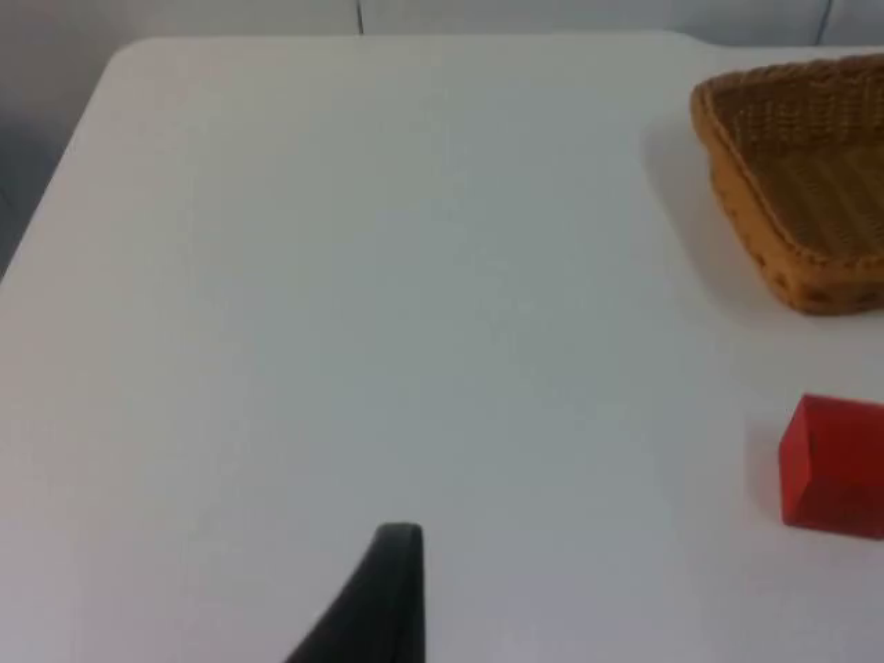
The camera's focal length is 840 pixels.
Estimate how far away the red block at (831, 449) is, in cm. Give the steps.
Physical span ≈ 6.5 cm
Edges: (831, 398), (831, 531)
Apparent span = 531 − 398 = 133 px
Distance = focal length × physical span ÷ apparent span = 840 × 6.5 ÷ 133 = 41.1 cm
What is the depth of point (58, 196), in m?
0.611
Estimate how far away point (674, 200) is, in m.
0.592
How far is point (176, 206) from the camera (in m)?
0.601
